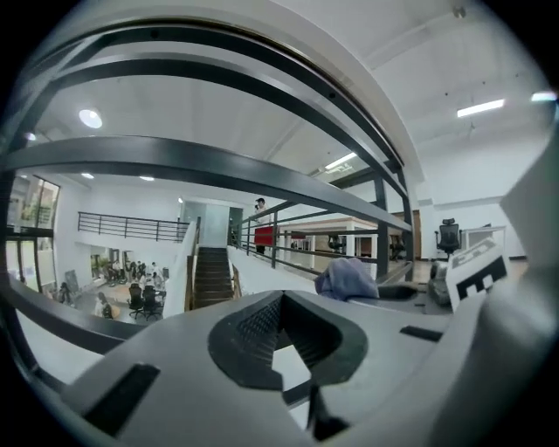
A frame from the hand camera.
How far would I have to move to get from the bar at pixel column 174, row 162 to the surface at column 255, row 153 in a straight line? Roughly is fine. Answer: My estimate is 5.6 m.
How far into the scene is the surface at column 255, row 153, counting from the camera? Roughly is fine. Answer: The depth is 4.9 m.
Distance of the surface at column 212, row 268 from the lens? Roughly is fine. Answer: Depth: 4.6 m.
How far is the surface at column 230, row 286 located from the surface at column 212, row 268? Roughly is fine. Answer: ~1.1 m
